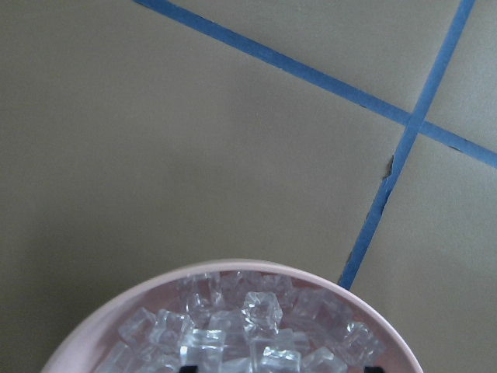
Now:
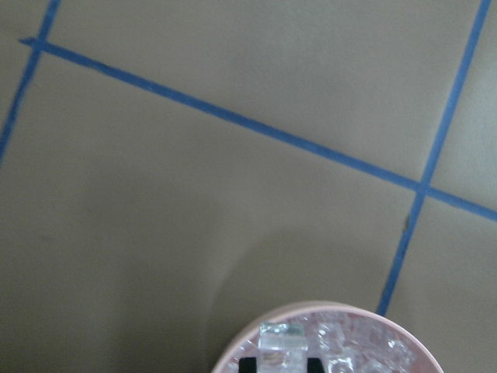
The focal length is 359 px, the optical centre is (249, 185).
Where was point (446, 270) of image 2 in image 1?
[437, 234]
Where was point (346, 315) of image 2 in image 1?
[291, 282]
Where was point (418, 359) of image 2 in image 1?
[387, 351]
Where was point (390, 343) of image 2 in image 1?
[350, 325]
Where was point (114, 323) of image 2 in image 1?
out of view
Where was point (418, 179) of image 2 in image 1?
[411, 110]
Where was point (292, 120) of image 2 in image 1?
[242, 12]
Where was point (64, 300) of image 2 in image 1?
out of view
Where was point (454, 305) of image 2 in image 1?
[443, 281]
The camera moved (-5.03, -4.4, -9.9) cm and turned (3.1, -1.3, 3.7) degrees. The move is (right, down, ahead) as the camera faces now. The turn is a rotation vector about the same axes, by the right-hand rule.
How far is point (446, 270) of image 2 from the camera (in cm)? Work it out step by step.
Same point in image 1: (437, 234)
Lens distortion: small
Without the rotation = (437, 234) rotated by (-3.1, 1.3, -3.7) degrees = (453, 242)
Disparity in y = 242 − 270 = -28 px
Pixels from centre = 242 − 185 = 57 px
Depth = (focal length × move down − pixels from centre × move ahead) ÷ disparity = (359 × (-4.4) − 57 × (-9.9)) ÷ (-28) = (-1579.6 − (-564.3)) ÷ (-28) = -1015.3 ÷ (-28) = 36.3 cm
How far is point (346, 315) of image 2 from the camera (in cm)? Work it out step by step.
Same point in image 1: (291, 282)
Lens distortion: small
Without the rotation = (291, 282) rotated by (-3.1, 1.3, -3.7) degrees = (307, 300)
Disparity in x = 307 − 346 = -39 px
Pixels from centre = 307 − 249 = 58 px
Depth = (focal length × move right − pixels from centre × move ahead) ÷ disparity = (359 × (-5.03) − 58 × (-9.9)) ÷ (-39) = (-1805.77 − (-574.2)) ÷ (-39) = -1231.57 ÷ (-39) = 31.6 cm
